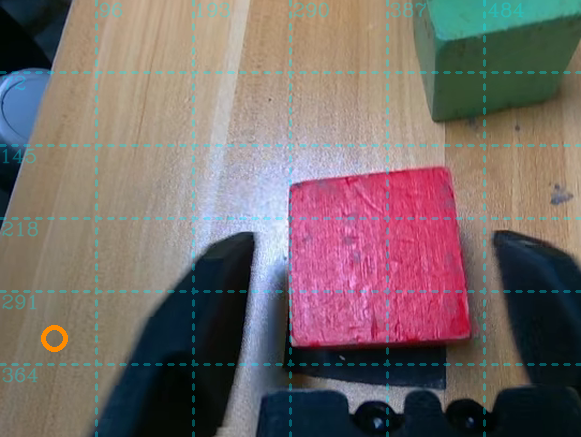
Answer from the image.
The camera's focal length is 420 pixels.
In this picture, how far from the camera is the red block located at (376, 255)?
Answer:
Around 100 millimetres.
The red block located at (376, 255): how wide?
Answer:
Around 41 millimetres, I'd say.
